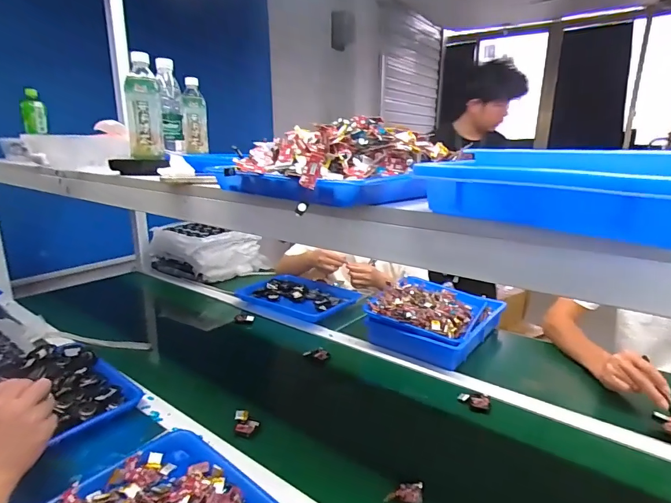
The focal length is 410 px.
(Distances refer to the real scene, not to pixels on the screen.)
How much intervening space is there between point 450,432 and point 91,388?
3.078 ft

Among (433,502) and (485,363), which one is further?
(433,502)

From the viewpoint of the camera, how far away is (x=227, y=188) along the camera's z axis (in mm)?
485

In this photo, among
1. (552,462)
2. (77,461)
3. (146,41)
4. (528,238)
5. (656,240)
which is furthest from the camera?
(146,41)

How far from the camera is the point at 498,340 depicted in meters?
1.03

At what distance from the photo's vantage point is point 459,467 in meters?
1.15

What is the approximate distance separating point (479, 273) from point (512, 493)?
1.02 m

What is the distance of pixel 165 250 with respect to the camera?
139.5cm

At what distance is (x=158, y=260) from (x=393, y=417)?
96.0 cm

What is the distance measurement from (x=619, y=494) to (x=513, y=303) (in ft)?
5.28

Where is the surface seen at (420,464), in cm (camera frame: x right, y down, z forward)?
(24.3, 61.2, 116.4)

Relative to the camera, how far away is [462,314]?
0.96 m

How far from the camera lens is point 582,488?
1.04 meters

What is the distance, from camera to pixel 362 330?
3.511 feet

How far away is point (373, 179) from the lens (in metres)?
0.37

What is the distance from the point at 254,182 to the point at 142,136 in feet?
1.38

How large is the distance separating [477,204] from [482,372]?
727mm

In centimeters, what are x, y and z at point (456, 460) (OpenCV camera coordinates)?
(34.6, 59.7, 115.8)

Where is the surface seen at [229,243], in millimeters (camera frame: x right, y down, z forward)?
(-355, -26, 1364)

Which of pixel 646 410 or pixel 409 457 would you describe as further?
pixel 409 457

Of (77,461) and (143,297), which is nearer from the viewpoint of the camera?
(77,461)

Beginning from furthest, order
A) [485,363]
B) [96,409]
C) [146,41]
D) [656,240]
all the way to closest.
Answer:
1. [146,41]
2. [485,363]
3. [96,409]
4. [656,240]

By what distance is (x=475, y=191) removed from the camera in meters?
0.32
